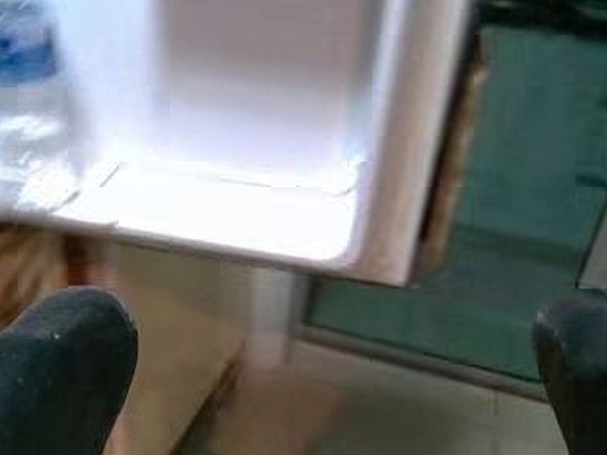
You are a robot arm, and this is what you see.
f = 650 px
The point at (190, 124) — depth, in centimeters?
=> The camera is 51.4 cm from the point at (190, 124).
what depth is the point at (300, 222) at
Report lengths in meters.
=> I'd estimate 0.505 m.
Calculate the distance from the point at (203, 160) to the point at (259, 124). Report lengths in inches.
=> I get 2.3 in.
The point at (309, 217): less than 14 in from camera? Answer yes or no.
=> no
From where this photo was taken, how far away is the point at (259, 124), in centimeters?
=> I'd estimate 50.5 cm.
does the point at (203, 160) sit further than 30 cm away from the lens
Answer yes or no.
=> yes
